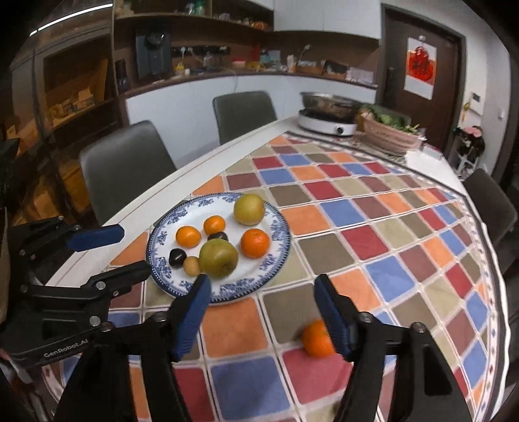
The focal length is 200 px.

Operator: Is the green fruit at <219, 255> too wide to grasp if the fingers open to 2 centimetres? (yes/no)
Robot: yes
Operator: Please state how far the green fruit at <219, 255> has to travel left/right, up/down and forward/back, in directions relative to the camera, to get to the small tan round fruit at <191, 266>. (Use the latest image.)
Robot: 3.9 centimetres to the left, then 1.6 centimetres down, then 1.2 centimetres forward
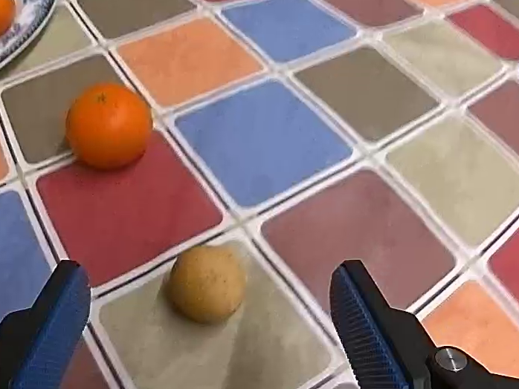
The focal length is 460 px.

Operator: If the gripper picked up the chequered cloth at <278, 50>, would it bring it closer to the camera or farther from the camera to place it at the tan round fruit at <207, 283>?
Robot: closer
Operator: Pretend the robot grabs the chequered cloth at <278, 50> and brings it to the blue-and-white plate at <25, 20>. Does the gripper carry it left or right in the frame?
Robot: left
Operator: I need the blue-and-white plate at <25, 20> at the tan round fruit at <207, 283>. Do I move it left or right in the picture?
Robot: right
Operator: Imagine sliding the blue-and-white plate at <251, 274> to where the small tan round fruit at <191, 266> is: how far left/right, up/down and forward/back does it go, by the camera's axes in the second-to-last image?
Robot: 7.5 centimetres to the left, then 1.1 centimetres up, then 0.9 centimetres back
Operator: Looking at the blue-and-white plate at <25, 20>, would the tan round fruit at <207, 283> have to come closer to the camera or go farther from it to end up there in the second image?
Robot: farther
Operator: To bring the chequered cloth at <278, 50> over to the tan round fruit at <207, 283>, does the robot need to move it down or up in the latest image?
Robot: down
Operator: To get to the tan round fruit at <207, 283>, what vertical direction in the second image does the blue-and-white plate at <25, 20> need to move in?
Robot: down
